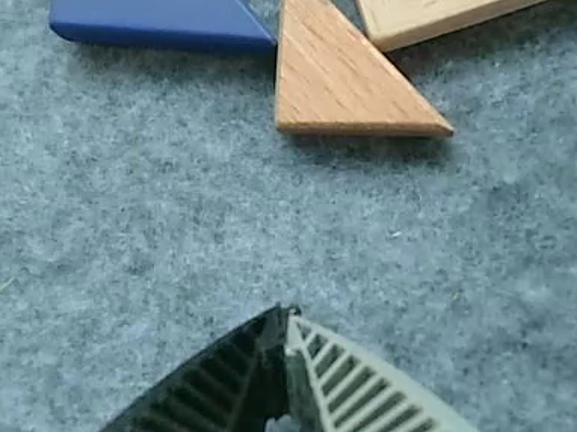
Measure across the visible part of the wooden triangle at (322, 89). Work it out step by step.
Physical size ≈ 2.3 cm
Edges: (282, 129), (371, 43)
Size in pixels = √((371 - 282)² + (129 - 43)²) = 124 px
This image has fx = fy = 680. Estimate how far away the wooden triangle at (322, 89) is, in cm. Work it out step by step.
Distance = focal length · physical size / size in pixels = 680 · 2.3 / 124 = 12.6 cm
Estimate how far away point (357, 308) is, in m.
0.134
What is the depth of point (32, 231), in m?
0.145
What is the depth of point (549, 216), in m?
0.131
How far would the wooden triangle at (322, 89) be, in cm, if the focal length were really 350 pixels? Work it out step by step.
Distance = focal length · physical size / size in pixels = 350 · 2.3 / 124 = 6.5 cm
